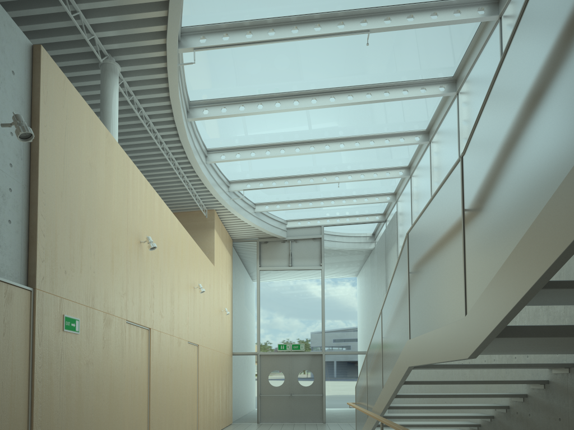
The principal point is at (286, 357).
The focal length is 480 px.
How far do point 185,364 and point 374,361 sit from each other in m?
3.75

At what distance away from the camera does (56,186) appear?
4215 mm

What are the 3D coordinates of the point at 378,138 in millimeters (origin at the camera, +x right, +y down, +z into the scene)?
(1826, -4403, 9548)

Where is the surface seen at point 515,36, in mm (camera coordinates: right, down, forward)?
(1042, -1467, 2172)

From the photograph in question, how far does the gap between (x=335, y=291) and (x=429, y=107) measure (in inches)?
258

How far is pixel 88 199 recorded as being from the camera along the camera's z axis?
15.9ft

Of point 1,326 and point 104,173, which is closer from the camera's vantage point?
point 1,326

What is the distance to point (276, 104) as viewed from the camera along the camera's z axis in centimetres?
812

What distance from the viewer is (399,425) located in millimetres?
4409

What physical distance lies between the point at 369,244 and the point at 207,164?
254 inches

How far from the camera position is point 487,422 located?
258 inches

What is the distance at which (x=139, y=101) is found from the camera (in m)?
6.95

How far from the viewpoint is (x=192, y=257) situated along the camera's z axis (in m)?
9.38

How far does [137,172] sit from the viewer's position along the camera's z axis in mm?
6296

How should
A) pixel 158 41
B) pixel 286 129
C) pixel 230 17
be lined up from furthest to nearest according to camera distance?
pixel 286 129 > pixel 230 17 > pixel 158 41

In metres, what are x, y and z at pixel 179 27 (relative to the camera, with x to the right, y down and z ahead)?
(-1.23, -3.76, 5.41)

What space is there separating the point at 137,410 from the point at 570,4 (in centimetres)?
584

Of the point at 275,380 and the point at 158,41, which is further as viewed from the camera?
the point at 275,380

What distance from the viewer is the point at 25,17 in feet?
17.2

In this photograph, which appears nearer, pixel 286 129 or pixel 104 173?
pixel 104 173

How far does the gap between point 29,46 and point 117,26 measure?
6.28 ft

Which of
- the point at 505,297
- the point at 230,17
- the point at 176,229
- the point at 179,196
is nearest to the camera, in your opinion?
the point at 505,297

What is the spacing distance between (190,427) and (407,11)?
24.4 ft
